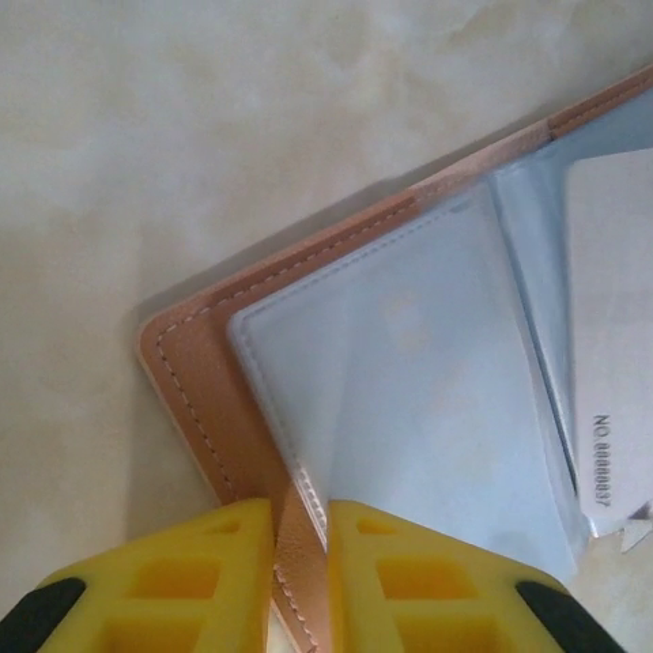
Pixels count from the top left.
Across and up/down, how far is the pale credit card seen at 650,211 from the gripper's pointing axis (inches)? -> Right 2.9 inches, up 1.8 inches
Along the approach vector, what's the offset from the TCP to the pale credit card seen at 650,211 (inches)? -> 1.6 inches
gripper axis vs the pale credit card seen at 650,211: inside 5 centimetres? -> No
